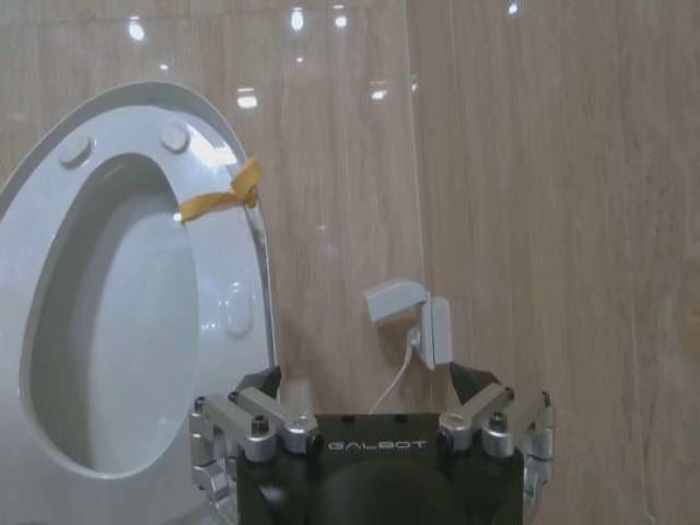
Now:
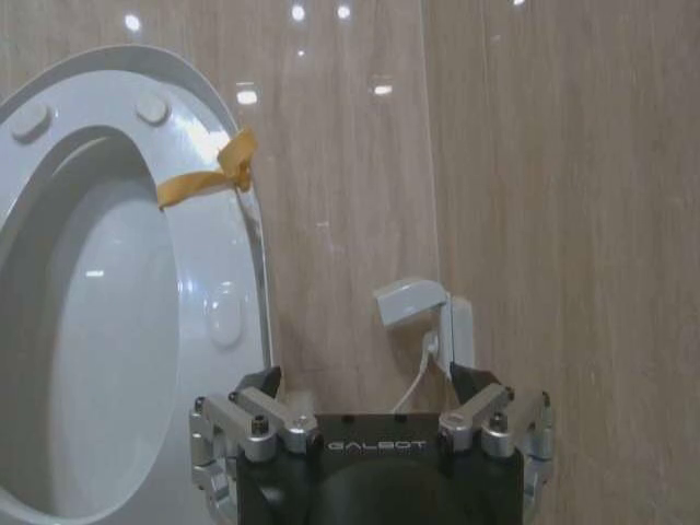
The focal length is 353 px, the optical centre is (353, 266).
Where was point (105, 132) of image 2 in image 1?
[136, 158]
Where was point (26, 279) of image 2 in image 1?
[71, 281]
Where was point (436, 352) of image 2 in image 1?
[419, 346]
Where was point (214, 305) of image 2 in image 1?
[227, 303]
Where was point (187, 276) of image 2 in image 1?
[205, 278]
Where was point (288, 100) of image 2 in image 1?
[288, 119]
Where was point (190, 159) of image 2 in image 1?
[207, 181]
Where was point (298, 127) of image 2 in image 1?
[296, 144]
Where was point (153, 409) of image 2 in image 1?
[175, 389]
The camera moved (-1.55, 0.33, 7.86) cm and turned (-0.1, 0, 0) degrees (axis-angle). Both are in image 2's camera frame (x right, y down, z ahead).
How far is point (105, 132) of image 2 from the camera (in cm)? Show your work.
Same point in image 1: (136, 158)
Lens distortion: small, but non-square pixels can throw off triangulation
Estimated depth ≈ 40.2 cm
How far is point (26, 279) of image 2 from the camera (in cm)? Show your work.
Same point in image 1: (71, 281)
Lens distortion: small
Corrected for the turn = (71, 281) rotated by (0.1, 0, 0) degrees = (71, 280)
Shift in x = 71 - 26 = 45 px
Pixels from centre = 71 - 353 = -282 px
Depth = (focal length * move right - pixels from centre * move ahead) / shift = (353 * (-1.55) - (-282) * 7.86) / 45 = (-547.15 - (-2216.52)) / 45 = 1669.37 / 45 = 37.1 cm
